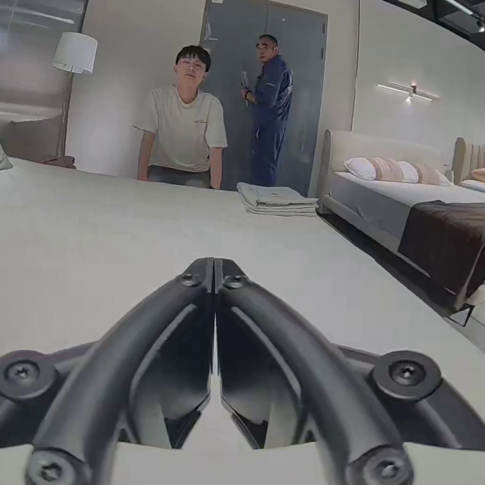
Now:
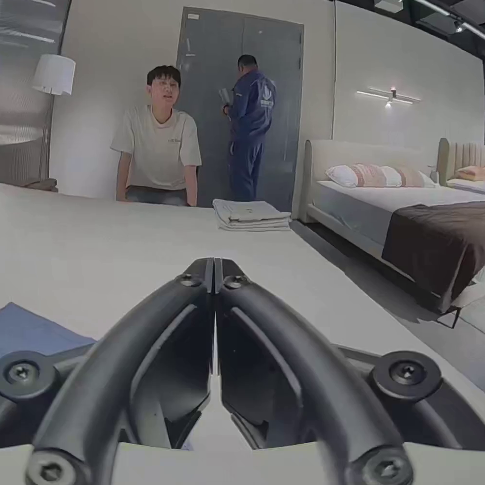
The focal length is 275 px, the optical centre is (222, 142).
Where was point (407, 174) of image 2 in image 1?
[424, 171]
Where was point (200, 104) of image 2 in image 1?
[221, 87]
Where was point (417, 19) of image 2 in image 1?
[440, 16]
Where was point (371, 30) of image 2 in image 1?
[394, 24]
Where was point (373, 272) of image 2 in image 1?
[389, 266]
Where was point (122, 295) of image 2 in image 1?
[155, 274]
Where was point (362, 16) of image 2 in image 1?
[386, 9]
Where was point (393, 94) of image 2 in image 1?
[414, 89]
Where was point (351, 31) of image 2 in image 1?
[374, 23]
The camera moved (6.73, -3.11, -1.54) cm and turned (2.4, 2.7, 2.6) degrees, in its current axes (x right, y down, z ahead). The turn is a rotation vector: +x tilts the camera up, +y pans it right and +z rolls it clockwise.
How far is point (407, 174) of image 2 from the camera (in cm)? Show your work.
In image 1: (424, 171)
Lens distortion: too large to triangulate
Depth by eye ≈ 266.2 cm
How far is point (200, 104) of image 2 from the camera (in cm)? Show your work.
In image 1: (221, 87)
Lens distortion: small
Without the rotation = (221, 87) rotated by (-2.4, -2.7, -2.6) degrees = (206, 99)
Shift in x = 206 − 200 = 6 px, too small to triangulate
Depth by eye ≈ 289.2 cm
